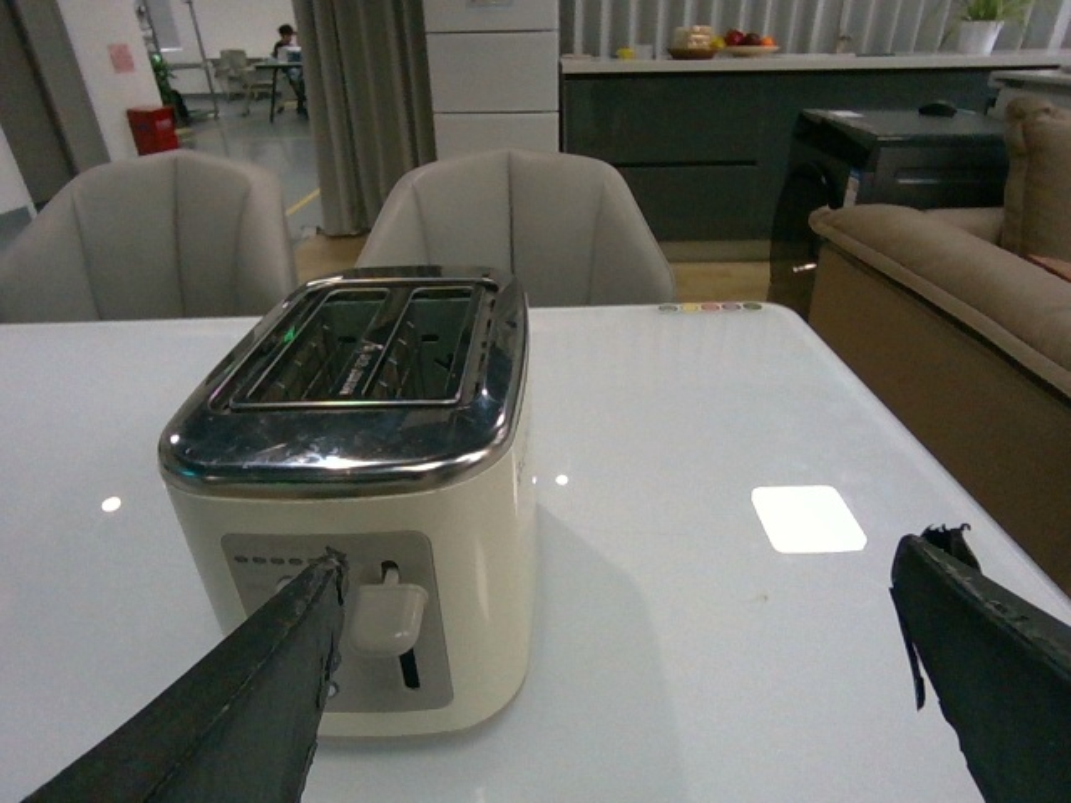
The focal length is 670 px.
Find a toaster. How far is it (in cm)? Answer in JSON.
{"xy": [360, 485], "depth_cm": 24.7}
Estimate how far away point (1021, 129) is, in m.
1.489
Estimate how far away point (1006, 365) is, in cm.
106.0
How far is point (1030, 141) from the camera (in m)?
1.466
